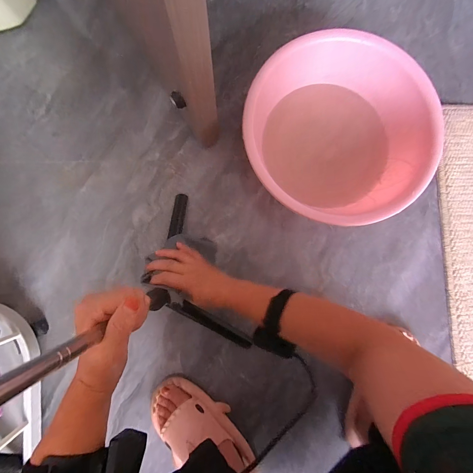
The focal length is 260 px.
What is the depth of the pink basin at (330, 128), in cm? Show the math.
Opposite edges: (242, 124), (444, 124)
True span ≈ 41.3 cm
Span in the image = 444 - 242 = 202 px
Depth = focal length * true span / span in the image = 260 * 41.3 / 202 = 53.2 cm
